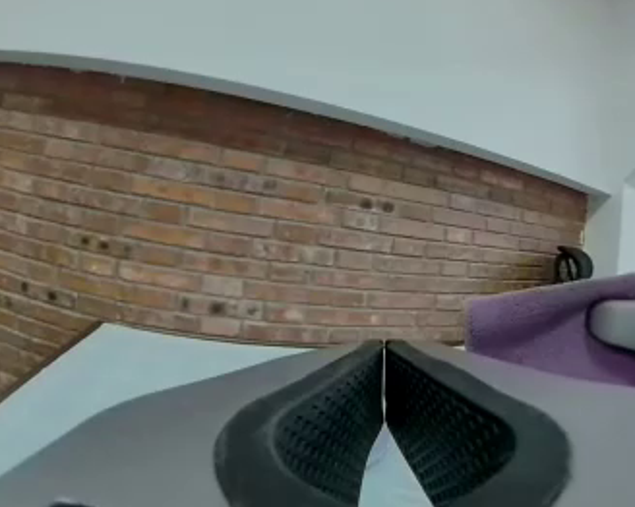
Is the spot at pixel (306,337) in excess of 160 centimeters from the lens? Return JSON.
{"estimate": false}

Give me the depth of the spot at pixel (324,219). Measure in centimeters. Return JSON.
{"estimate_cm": 83.1}

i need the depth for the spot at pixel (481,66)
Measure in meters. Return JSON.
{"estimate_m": 0.698}

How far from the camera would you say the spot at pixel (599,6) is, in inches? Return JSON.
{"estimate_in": 29.7}

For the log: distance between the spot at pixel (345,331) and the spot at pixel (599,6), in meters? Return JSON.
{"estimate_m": 2.087}

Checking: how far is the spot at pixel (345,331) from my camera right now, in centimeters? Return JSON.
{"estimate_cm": 88.0}

